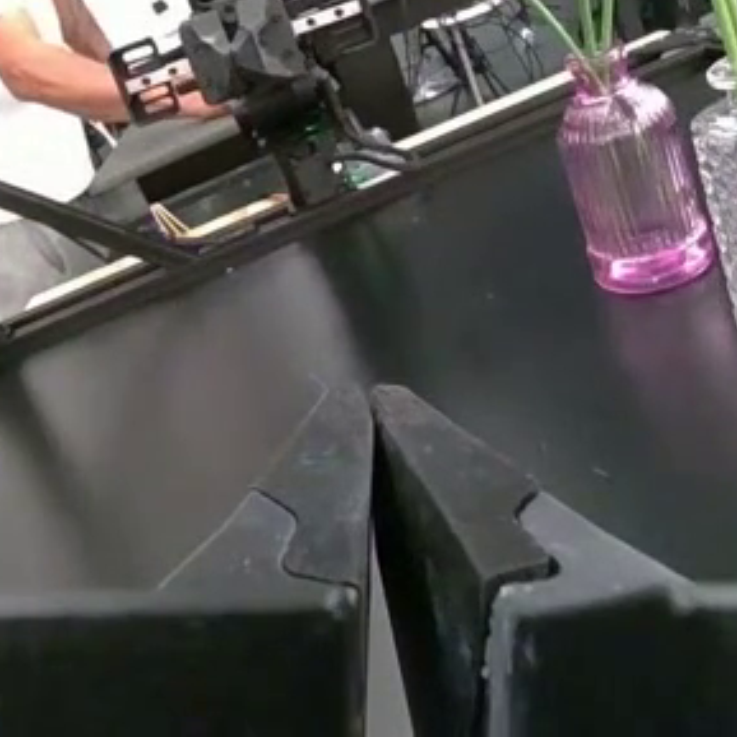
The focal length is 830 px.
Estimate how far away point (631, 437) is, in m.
0.353
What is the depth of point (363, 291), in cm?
59.4
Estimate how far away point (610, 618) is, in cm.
4.6
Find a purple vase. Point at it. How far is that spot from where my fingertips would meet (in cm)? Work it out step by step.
Where the fingertips would meet: at (384, 418), depth ≈ 10.9 cm
Purple vase: at (626, 154), depth ≈ 41.8 cm
Ahead = object depth - fingertip depth = 41.8 - 10.9 = 30.9 cm
Right of the fingertips ≈ 15.2 cm
Down from the fingertips ≈ -8.1 cm
Total distance = √(ahead² + right² + down²) = √(30.9² + 15.2² + (-8.1)²) = 35.4 cm
